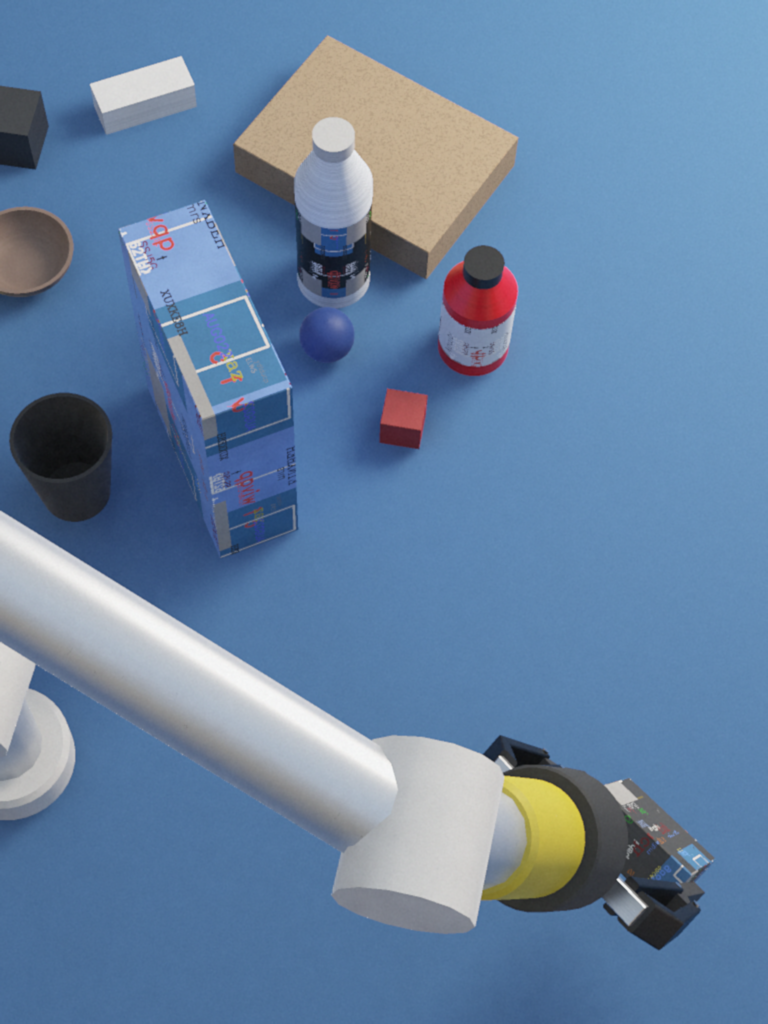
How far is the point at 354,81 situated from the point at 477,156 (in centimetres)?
12.3

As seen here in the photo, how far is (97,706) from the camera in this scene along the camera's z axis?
4.168 ft

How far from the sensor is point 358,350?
1.403 m

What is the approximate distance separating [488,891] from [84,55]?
908 mm

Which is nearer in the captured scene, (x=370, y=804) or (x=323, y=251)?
(x=370, y=804)

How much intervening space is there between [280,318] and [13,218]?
228 mm

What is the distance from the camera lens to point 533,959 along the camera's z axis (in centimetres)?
120.1

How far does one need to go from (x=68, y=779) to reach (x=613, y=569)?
0.422 m

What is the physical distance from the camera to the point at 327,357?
4.500ft

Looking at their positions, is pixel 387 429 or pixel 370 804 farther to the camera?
pixel 387 429

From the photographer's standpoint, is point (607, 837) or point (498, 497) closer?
point (607, 837)

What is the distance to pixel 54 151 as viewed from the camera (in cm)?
147.8

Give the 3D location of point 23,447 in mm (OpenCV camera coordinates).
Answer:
(-258, -46, 1287)

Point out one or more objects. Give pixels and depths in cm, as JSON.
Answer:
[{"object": "bowl", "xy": [32, 251], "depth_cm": 143.0}, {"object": "block", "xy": [143, 95], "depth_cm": 147.0}]

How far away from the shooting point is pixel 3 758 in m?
1.171

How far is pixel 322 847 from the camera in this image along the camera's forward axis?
123.0 centimetres

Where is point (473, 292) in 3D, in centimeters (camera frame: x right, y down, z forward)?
(6.5, -16.0, 131.2)

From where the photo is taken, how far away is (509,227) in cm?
145.6
